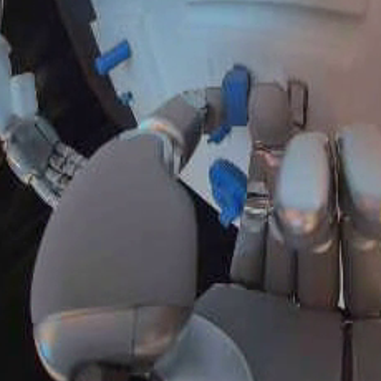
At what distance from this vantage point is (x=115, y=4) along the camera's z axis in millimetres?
205

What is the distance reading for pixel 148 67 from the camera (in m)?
0.216

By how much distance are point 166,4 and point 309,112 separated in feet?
0.390

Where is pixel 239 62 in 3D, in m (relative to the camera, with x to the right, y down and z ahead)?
(0.027, -0.060, 0.121)

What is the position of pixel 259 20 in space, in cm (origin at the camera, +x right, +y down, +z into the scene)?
(3.3, -6.7, 9.6)

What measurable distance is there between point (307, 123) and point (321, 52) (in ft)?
0.113

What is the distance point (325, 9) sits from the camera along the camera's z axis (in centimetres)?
6.7

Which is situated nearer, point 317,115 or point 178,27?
point 317,115

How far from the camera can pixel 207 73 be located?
151 mm

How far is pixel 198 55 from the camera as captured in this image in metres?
0.148

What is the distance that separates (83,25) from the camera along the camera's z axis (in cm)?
36.2

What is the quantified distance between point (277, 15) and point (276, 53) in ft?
0.053

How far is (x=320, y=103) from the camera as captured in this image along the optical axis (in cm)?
9.5

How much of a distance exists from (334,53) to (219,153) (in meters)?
0.149

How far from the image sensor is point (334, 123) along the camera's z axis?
0.095 m

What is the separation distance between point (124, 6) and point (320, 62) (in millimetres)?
192

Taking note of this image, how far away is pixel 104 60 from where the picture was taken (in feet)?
0.662

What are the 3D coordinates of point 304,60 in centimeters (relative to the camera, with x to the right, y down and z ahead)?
(5.2, -4.8, 8.9)
